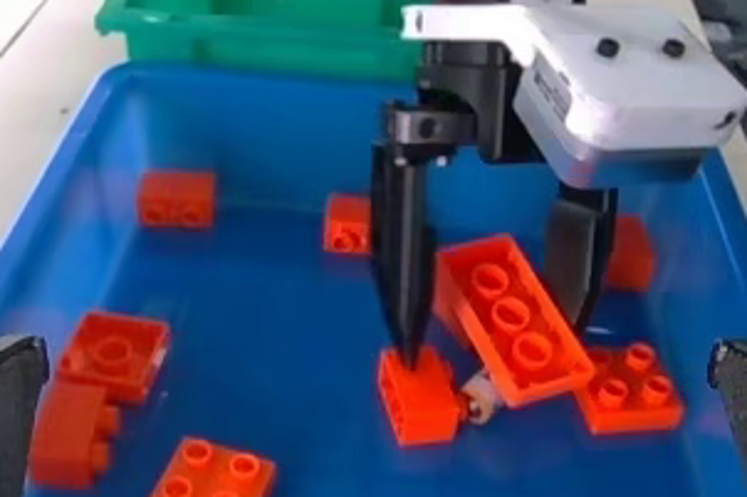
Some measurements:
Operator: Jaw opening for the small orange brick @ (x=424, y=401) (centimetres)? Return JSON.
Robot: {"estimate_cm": 2.5}
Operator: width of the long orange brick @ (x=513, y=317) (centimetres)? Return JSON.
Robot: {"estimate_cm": 3.1}
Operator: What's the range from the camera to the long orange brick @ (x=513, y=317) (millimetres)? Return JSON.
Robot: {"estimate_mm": 315}
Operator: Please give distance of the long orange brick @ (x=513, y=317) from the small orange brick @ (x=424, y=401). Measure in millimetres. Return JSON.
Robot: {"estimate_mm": 42}
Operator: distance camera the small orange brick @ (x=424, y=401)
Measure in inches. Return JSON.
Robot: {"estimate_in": 11.8}
